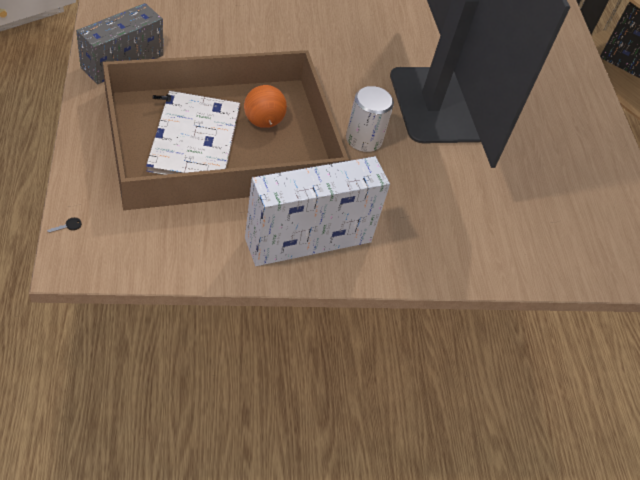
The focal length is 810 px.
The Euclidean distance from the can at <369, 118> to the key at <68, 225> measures 57 cm.
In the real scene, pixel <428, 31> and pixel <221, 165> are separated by 65 cm, point to point.
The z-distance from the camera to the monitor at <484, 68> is 144 cm.
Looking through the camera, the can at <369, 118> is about 149 cm away.
